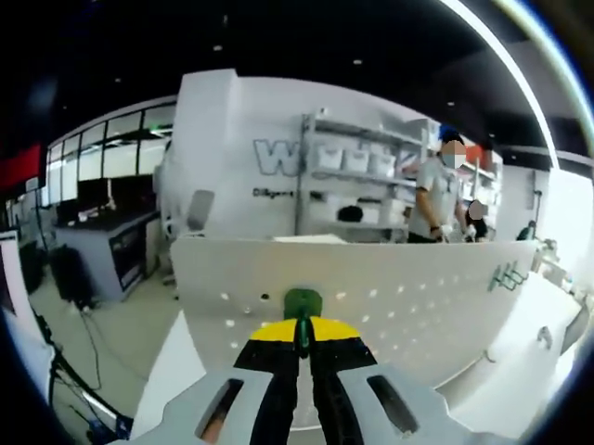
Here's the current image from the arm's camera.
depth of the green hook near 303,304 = 5 inches
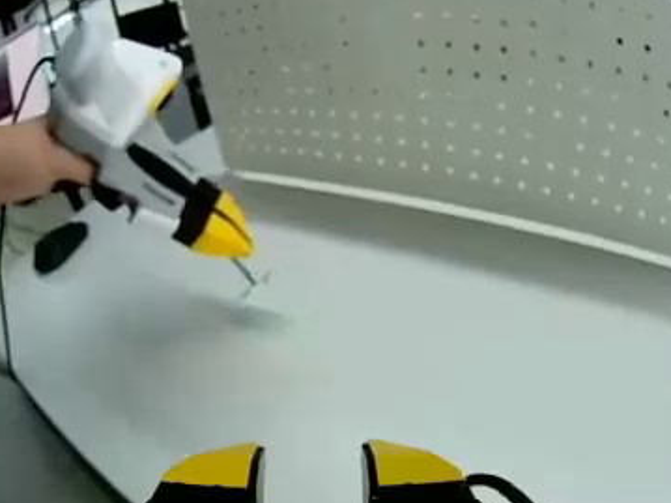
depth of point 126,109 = 8 inches
